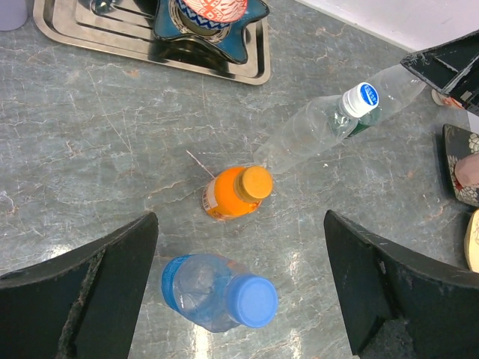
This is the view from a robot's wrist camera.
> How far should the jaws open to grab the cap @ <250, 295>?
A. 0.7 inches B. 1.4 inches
B.
